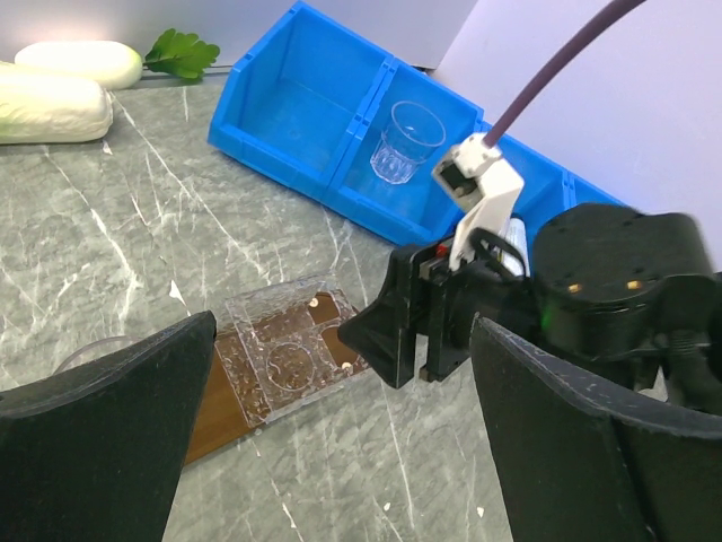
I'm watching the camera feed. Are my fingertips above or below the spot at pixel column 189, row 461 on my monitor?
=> above
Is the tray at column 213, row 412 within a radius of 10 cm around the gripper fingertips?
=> no
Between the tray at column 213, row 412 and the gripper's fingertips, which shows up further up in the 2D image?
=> the gripper's fingertips
